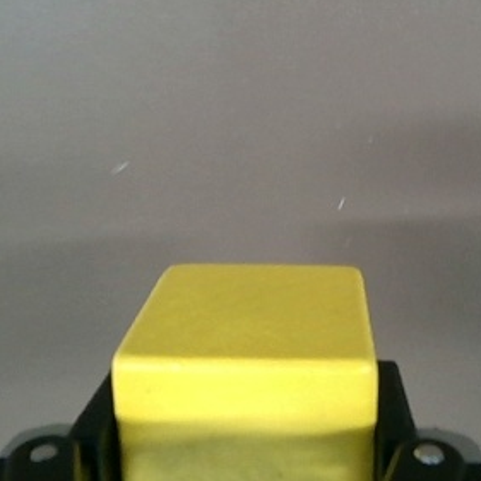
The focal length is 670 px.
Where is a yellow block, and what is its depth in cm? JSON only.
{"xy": [243, 363], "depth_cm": 12.3}
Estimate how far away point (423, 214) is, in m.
0.293
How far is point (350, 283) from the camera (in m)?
0.160
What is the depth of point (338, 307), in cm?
14.7
